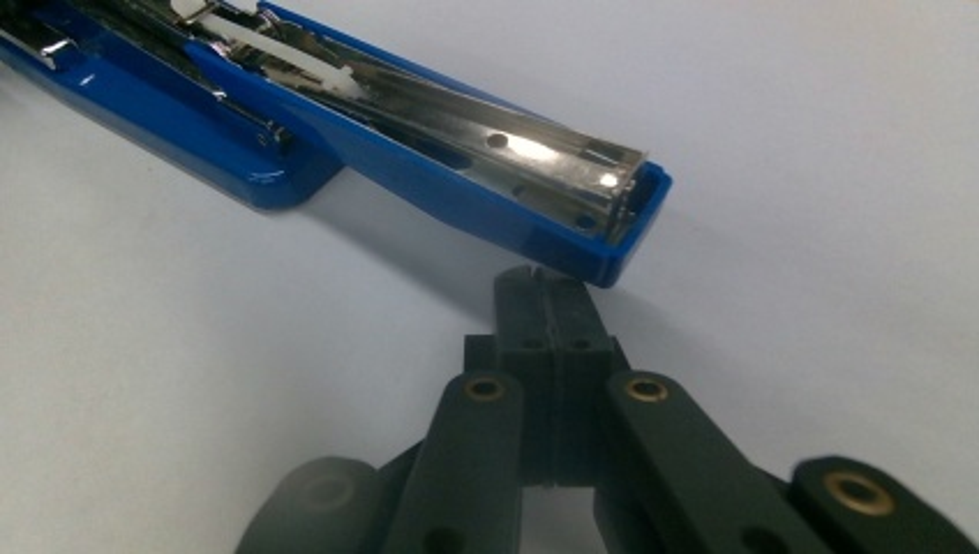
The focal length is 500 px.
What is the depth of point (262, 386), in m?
0.106
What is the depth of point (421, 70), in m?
0.109
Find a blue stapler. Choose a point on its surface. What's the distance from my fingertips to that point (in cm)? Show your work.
Where the fingertips would meet: at (528, 314), depth ≈ 11.2 cm
Blue stapler: at (250, 93), depth ≈ 11.6 cm
Ahead = object depth − fingertip depth = 11.6 − 11.2 = 0.4 cm
Right of the fingertips ≈ -6.4 cm
Down from the fingertips ≈ -5.1 cm
Total distance = √(ahead² + right² + down²) = √(0.4² + (-6.4)² + (-5.1)²) = 8.2 cm
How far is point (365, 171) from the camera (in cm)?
11.2
